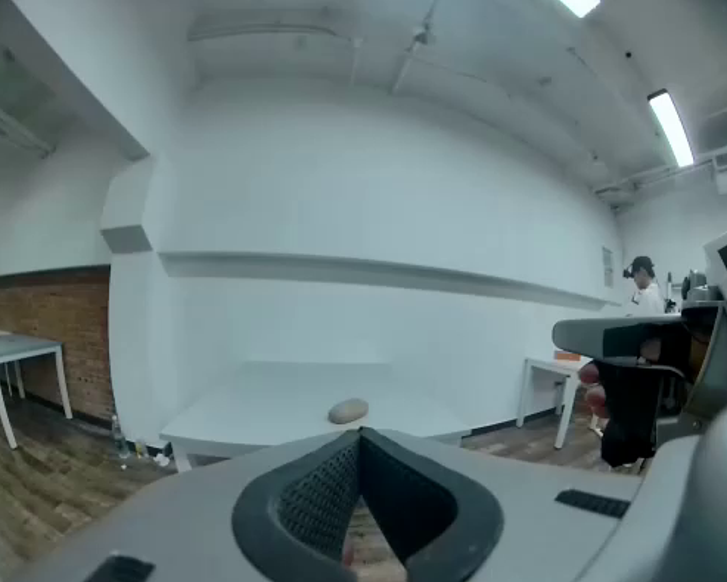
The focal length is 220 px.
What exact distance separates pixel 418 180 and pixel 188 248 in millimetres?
1778

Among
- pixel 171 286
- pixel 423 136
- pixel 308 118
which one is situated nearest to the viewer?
pixel 171 286

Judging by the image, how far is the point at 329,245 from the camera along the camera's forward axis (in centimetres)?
150.9

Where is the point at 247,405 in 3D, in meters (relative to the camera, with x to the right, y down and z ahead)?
(-0.483, 0.469, 0.779)

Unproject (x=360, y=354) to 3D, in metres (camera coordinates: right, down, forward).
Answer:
(-0.020, 0.483, 1.650)

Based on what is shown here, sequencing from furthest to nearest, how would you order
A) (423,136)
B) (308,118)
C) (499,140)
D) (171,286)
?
(499,140)
(423,136)
(308,118)
(171,286)

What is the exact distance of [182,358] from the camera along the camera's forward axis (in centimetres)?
133.4

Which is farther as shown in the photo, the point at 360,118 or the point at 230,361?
the point at 360,118

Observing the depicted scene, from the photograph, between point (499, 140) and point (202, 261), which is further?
point (499, 140)

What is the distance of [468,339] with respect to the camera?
6.186ft

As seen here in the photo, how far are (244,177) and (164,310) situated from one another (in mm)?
1123

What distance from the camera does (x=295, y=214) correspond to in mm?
1474

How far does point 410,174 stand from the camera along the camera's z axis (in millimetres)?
1710

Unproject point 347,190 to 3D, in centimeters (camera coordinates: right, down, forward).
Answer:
(-11.3, -73.2, 157.4)

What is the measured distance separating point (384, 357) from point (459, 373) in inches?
29.77

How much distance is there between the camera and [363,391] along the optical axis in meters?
1.054

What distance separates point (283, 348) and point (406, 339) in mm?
951

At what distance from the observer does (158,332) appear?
4.020ft

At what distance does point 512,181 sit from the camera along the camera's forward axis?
2.003 meters

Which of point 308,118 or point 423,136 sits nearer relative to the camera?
point 308,118

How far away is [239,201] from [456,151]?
1.881 m

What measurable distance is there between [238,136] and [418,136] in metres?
1.462

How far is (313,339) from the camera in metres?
1.577
